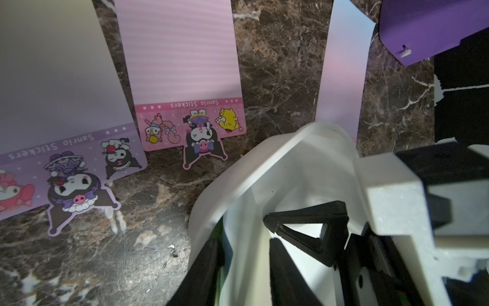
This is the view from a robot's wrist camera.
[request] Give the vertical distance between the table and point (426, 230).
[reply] 12.8 centimetres.
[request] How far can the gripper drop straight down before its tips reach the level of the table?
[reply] 7.3 centimetres.
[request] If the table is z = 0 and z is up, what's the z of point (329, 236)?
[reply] 5.7 centimetres.
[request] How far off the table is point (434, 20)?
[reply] 5.9 centimetres.
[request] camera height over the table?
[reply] 15.5 centimetres.
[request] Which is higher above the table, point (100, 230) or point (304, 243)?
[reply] Point (304, 243).
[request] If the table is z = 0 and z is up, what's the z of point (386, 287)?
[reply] 11.1 centimetres.
